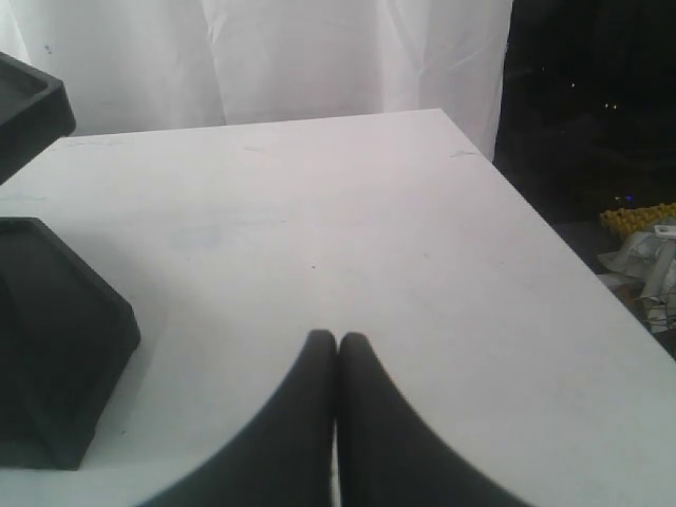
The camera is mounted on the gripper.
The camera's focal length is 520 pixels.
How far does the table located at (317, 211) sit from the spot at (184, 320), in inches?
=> 6.8 inches
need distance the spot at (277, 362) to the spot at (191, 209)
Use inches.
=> 9.2 inches
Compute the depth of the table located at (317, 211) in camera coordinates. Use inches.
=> 19.8 inches
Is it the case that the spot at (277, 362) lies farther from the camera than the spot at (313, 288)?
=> No
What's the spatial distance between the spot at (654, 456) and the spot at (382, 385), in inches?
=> 10.2 inches
